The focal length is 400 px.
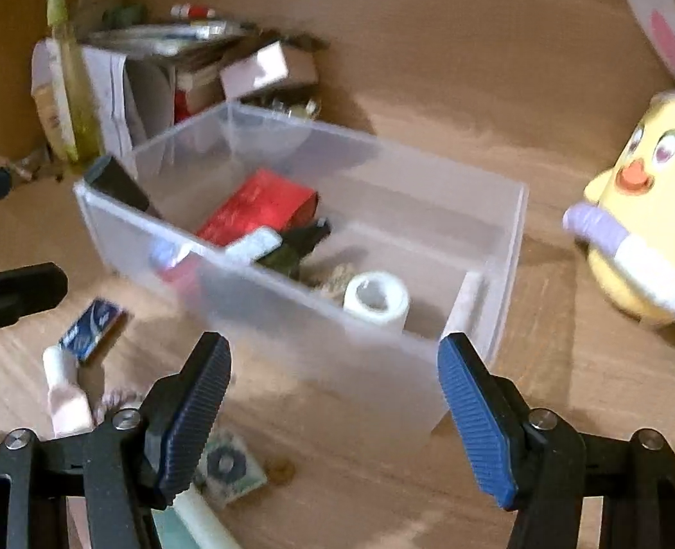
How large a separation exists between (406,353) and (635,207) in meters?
0.195

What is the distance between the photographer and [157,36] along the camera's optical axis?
30.4cm

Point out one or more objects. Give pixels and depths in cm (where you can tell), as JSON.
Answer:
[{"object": "yellow-green bottle", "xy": [72, 86], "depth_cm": 30.4}, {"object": "blue packet", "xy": [92, 324], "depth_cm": 22.3}, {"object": "tape roll", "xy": [376, 297], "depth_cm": 23.9}, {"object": "pink tube", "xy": [65, 396], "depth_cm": 17.5}, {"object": "red packet", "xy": [261, 209], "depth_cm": 28.9}, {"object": "clear plastic bin", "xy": [492, 227]}]

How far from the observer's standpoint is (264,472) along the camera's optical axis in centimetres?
17.7

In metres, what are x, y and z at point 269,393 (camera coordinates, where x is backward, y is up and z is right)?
(-0.212, -0.066, -0.037)

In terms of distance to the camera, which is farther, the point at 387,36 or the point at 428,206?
the point at 387,36

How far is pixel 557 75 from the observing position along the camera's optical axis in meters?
0.283

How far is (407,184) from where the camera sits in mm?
286

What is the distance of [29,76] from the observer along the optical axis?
0.352 m

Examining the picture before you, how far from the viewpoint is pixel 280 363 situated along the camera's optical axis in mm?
224

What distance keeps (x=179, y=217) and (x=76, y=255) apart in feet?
0.320

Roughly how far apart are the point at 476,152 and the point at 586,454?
349 millimetres

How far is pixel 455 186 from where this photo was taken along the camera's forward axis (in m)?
0.268

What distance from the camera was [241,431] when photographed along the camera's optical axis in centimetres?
19.3

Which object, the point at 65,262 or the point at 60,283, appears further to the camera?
the point at 65,262

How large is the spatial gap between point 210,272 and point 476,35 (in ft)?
0.991

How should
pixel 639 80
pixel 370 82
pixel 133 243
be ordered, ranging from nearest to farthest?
pixel 133 243 → pixel 639 80 → pixel 370 82

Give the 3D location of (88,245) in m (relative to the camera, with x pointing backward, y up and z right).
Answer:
(-0.288, 0.020, -0.210)
